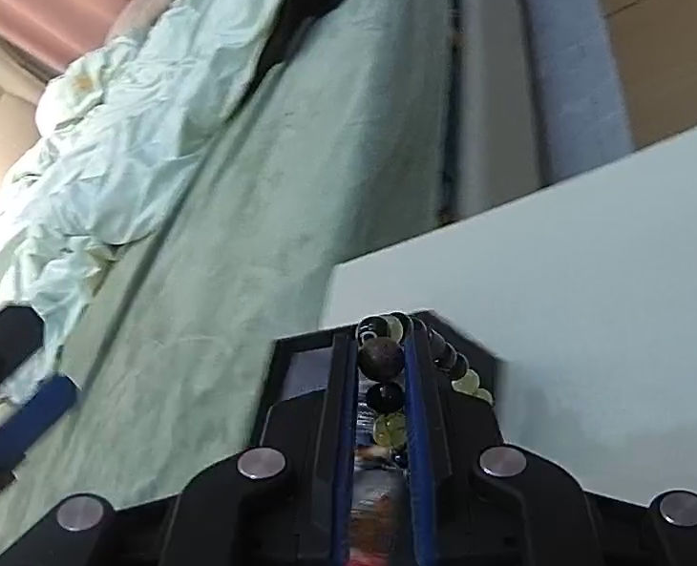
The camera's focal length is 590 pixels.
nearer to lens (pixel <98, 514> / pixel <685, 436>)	Pixel <98, 514>
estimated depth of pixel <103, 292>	34 inches
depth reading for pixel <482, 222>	13 inches
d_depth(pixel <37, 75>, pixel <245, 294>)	68 inches
